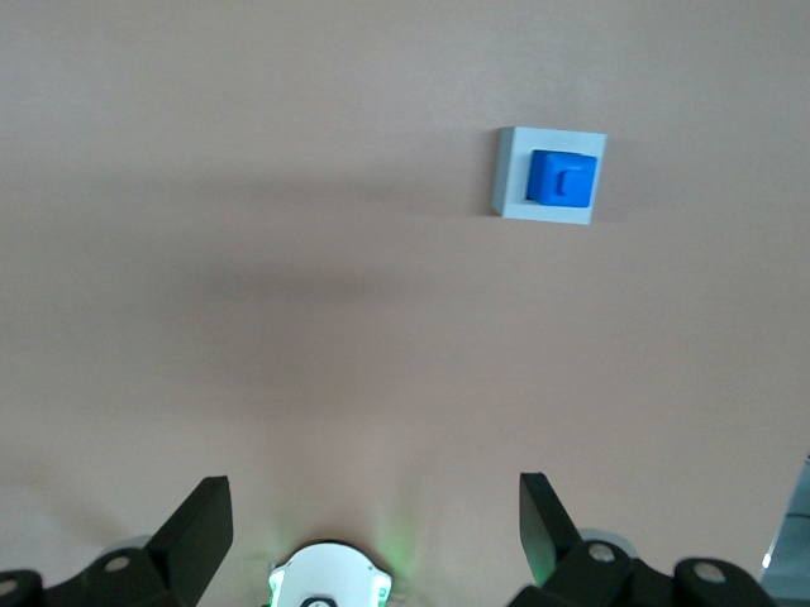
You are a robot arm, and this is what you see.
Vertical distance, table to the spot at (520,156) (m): 0.078
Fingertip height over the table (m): 0.453
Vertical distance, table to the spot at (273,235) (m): 0.000
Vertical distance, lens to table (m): 0.582
